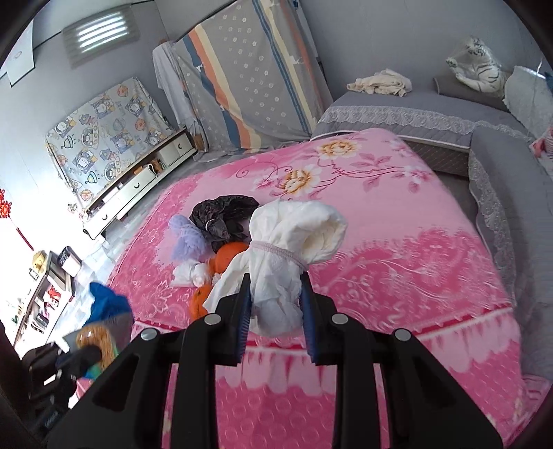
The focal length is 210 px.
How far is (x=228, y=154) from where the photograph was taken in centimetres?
234.5

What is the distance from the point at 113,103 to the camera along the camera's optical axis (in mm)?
1729

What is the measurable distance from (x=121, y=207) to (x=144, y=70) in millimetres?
1939

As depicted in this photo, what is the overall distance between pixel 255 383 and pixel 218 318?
151 mm

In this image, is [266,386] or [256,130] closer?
[266,386]

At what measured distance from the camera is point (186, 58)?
5.640ft

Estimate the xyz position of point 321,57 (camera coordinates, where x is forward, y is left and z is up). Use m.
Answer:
(1.592, -0.445, 1.650)

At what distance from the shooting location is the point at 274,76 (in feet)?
5.064

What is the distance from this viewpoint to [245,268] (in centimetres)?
11.9

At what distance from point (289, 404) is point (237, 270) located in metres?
0.145

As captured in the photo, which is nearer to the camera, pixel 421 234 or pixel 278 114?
pixel 421 234

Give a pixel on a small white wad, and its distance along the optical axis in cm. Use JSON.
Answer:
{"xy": [188, 273], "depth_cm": 29.1}

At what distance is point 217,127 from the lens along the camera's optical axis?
2.308m

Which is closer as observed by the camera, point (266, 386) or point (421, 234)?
point (266, 386)

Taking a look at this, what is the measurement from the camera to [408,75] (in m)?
1.281

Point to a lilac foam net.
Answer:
(187, 238)

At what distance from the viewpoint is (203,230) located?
337mm

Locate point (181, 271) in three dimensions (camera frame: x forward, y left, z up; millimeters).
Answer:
(299, 148, -72)

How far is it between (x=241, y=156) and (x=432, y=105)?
6.139 feet

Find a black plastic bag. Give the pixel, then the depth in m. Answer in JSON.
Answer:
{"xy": [221, 214], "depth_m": 0.317}
